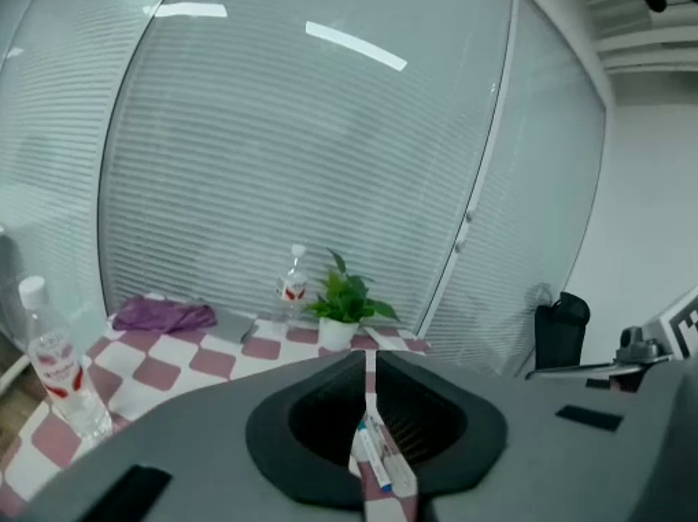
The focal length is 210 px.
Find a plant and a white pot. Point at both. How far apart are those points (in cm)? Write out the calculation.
Plant: pixel (344, 303), depth: about 45.7 cm
White pot: pixel (335, 334), depth: about 46.9 cm
Difference across the image: about 8.6 cm
Depth difference = 46.9 - 45.7 = 1.2 cm
Distance = sqrt(difference across the image^2 + depth difference^2) = sqrt(8.6^2 + 1.2^2) = 8.7 cm
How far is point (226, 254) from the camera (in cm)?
48.8
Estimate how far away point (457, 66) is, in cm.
50.2
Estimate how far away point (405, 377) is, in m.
0.08
